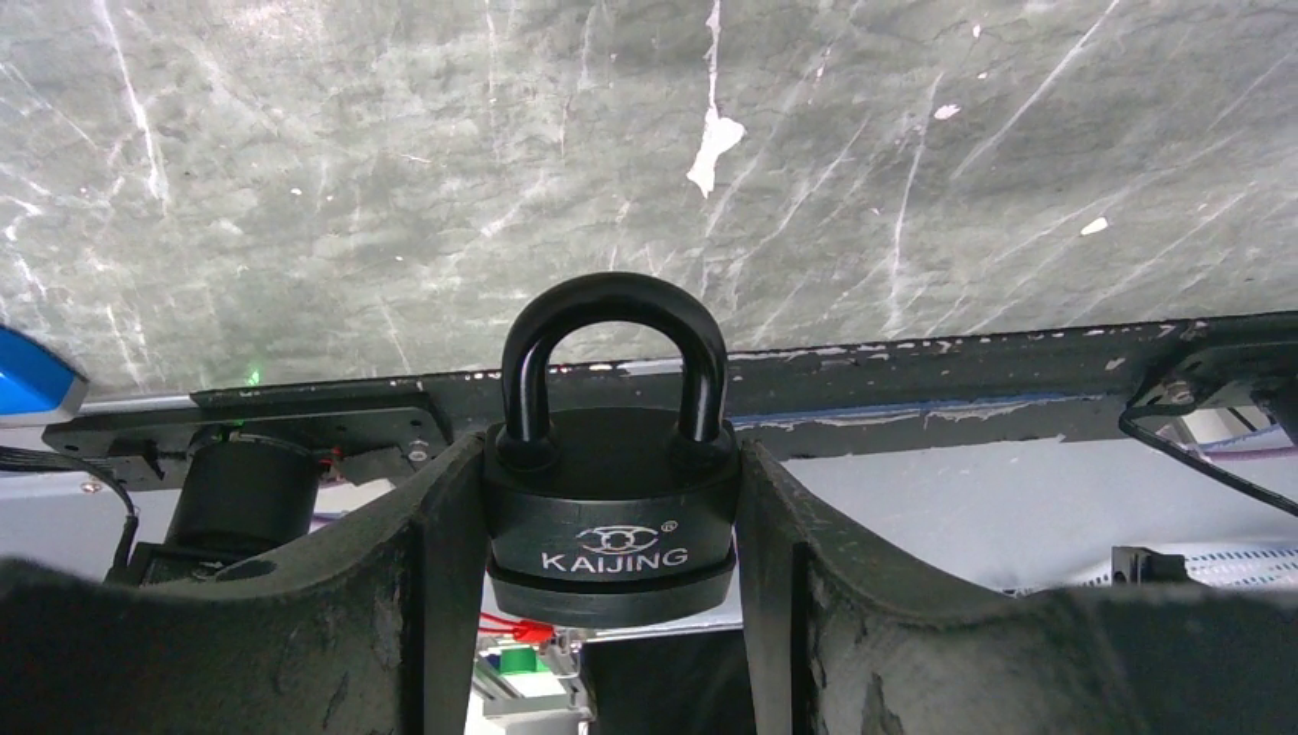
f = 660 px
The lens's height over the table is 20.1 centimetres.
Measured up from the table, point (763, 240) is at 0.0 centimetres.
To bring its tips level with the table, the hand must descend 12.8 centimetres.
